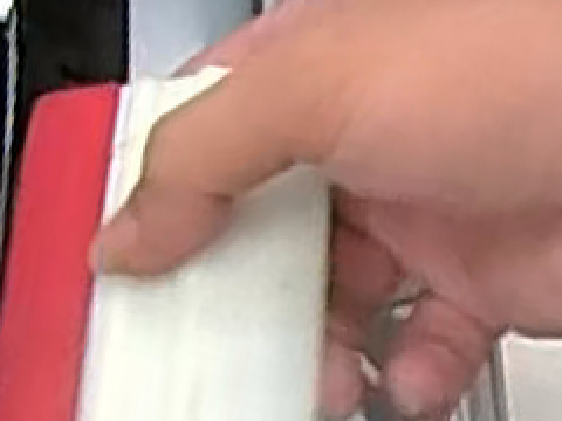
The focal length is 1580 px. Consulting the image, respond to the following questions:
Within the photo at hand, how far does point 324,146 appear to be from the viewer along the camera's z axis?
29.3cm

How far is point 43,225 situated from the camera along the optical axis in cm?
33.8

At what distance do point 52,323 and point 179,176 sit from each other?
48 mm

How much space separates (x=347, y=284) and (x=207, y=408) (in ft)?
0.163

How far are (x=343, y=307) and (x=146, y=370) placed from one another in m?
0.049

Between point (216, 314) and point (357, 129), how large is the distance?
2.05 inches

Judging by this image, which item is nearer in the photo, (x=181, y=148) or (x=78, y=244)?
(x=181, y=148)

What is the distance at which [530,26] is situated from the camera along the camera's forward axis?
0.280 m

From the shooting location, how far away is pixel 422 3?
292 millimetres

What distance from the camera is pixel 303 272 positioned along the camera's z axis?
317 millimetres

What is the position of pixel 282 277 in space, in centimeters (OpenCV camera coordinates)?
(0.0, 1.3, 31.6)

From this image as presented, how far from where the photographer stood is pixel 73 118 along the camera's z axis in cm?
35.1

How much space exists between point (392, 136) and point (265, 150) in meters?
0.027

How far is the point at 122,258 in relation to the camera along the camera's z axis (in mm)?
321

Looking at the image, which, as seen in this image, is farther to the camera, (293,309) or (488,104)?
(293,309)

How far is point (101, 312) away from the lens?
0.323 metres

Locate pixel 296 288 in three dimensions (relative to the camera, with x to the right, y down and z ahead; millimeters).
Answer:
(3, 16, 315)

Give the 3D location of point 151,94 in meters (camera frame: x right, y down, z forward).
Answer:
(-0.029, -0.026, 0.348)

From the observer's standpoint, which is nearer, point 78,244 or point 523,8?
point 523,8

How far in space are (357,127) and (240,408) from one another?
0.060m

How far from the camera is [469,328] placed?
34.3 centimetres
